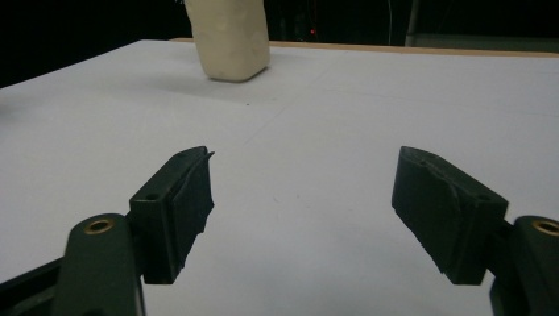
- Guess how far the cup seen at (228, 38) is from the lens. Roughly is fine.
- Estimated at 0.34 m.
- Depth of the spot at pixel (243, 107) minus depth of the spot at pixel (222, 148)? Roughly is fine.
- The spot at pixel (243, 107) is 0.06 m farther back.
- How far into the scene is the spot at pixel (372, 237), counting from the camera? Roughly is fine.
- Its depth is about 0.17 m.
- For my depth test, please say which of the spot at pixel (382, 179) and the spot at pixel (467, 59) is the farther object.
- My answer is the spot at pixel (467, 59).
- Depth of the spot at pixel (373, 80) from the viewer? Roughly is fine.
- I'd estimate 0.34 m.
- Estimate the distance that separates the cup seen at (228, 38) and the spot at pixel (19, 157). Roughly is fine.
- They're about 0.25 m apart.
- Determine the distance from the spot at pixel (382, 179) to the spot at pixel (467, 59). Roughly is fine.
- Somewhere around 0.26 m.
- Quick one: depth of the spot at pixel (19, 157)? Roughly is fine.
- The depth is 0.29 m.
